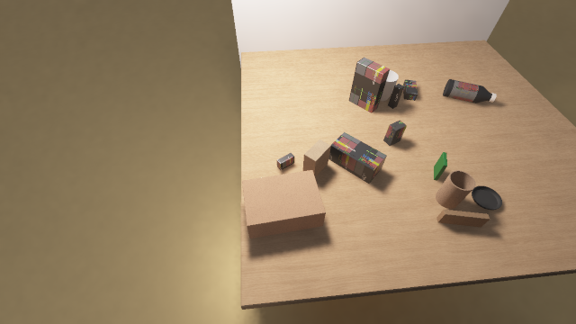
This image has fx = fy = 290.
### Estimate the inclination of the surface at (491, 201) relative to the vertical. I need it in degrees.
89

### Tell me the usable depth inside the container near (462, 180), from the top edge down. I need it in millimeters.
87

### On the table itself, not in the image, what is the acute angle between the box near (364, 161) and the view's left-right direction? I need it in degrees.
40

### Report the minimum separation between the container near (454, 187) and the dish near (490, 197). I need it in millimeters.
37

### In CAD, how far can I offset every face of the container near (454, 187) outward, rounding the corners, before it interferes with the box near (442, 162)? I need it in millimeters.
31

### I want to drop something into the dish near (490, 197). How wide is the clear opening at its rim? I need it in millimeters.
73

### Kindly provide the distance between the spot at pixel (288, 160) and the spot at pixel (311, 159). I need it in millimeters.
90

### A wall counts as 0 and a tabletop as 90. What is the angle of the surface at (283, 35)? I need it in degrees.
0

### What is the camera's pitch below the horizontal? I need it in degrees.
51

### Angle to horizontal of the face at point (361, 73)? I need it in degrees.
90

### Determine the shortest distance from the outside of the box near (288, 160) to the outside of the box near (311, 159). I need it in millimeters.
41

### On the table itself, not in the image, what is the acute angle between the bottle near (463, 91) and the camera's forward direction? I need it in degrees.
68

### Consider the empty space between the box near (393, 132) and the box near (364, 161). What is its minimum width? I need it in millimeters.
99

